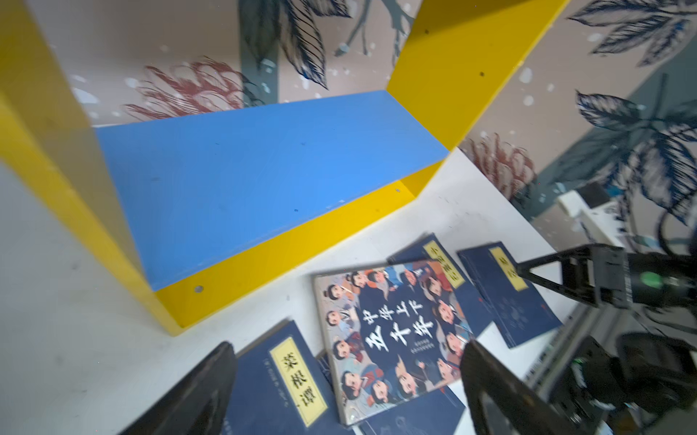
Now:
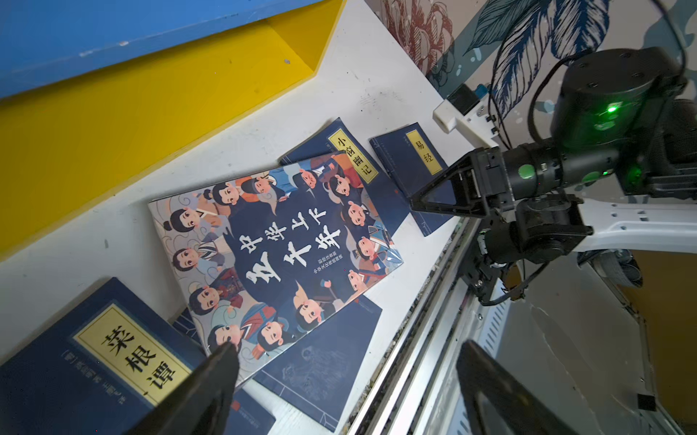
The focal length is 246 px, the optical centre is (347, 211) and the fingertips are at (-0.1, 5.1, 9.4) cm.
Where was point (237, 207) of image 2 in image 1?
[363, 290]
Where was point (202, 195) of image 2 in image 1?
[344, 277]
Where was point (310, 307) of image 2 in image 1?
[408, 380]
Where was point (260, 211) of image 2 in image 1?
[377, 295]
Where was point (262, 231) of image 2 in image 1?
[377, 310]
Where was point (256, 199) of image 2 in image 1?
[375, 286]
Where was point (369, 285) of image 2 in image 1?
[455, 377]
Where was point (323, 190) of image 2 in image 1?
[420, 288]
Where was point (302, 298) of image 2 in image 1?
[402, 370]
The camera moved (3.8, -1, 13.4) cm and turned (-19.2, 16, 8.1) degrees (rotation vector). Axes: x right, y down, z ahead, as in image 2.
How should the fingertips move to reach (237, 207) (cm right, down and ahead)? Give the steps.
Same point in image 1: (363, 290)
Lens distortion: small
Corrected for the turn = (363, 290) rotated by (19.2, -16, -8.1) degrees = (299, 207)
Parallax in x = 299 - 237 = 62 px
Pixels from centre = 299 - 347 = -48 px
Depth = (focal length * move right - pixels from centre * move ahead) / parallax = (246 * 3.8 - (-48) * 13.4) / 62 = (934.8 - (-643.2)) / 62 = 1578 / 62 = 25.5 cm
Right of the camera = (x - centre x) * depth / focal length = (237 - 347) * 25.5 / 246 = -11.4 cm
Down from the camera = (y - centre y) * depth / focal length = (207 - 211) * 25.5 / 246 = -0.4 cm
From the fingertips = (right, down, depth) - fingertips = (-11.4, -0.4, 25.5) - (-0.1, 5.1, 9.4) = (-11.3, -5.5, 16.1) cm
If I closed now, would that point be between the fingertips? no
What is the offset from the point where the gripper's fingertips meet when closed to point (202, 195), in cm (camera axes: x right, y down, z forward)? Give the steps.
Same point in image 1: (344, 277)
Lens distortion: small
Corrected for the turn = (344, 277) rotated by (19.2, -16, -8.1) degrees = (278, 198)
Parallax in x = 278 - 202 = 76 px
Pixels from centre = 278 - 347 = -69 px
Depth = (focal length * move right - pixels from centre * move ahead) / parallax = (246 * 3.8 - (-69) * 13.4) / 76 = (934.8 - (-924.6)) / 76 = 1859.4 / 76 = 24.5 cm
Right of the camera = (x - centre x) * depth / focal length = (202 - 347) * 24.5 / 246 = -14.4 cm
Down from the camera = (y - centre y) * depth / focal length = (195 - 211) * 24.5 / 246 = -1.6 cm
From the fingertips = (right, down, depth) - fingertips = (-14.4, -1.6, 24.5) - (-0.1, 5.1, 9.4) = (-14.3, -6.7, 15.1) cm
If I closed now, would that point be between the fingertips? no
